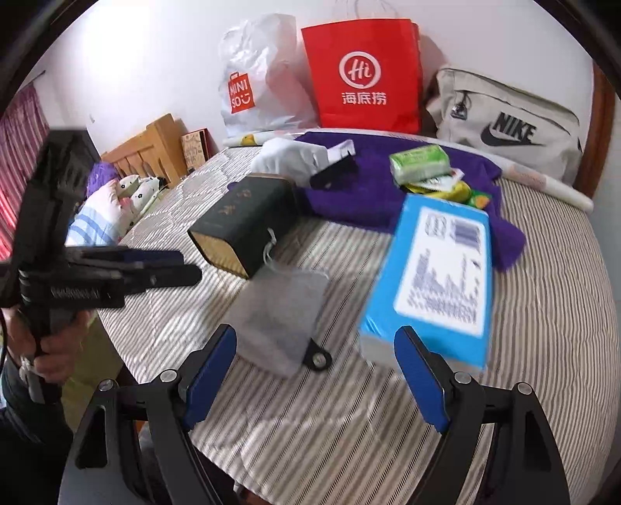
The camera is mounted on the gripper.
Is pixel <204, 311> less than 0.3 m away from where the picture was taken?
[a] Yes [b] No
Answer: a
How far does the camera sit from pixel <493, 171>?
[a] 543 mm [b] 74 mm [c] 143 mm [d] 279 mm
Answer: d
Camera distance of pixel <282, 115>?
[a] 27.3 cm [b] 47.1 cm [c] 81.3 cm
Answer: b
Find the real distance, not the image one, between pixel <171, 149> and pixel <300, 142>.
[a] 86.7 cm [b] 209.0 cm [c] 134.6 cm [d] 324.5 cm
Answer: a
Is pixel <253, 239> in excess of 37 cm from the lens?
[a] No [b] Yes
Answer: a
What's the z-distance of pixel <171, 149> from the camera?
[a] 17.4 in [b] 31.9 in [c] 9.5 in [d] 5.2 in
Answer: b
